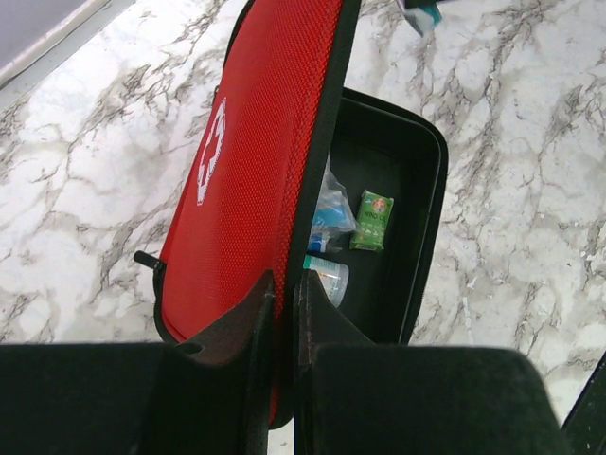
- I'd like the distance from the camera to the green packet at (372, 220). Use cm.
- 39.7 cm
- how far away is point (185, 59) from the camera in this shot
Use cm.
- 43.9 cm
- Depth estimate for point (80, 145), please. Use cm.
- 40.7 cm
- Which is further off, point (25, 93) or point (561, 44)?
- point (561, 44)
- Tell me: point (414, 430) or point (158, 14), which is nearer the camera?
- point (414, 430)
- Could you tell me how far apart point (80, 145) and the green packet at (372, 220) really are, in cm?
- 33.1 cm
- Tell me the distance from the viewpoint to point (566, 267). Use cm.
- 44.8 cm
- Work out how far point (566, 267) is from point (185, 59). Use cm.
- 52.5 cm
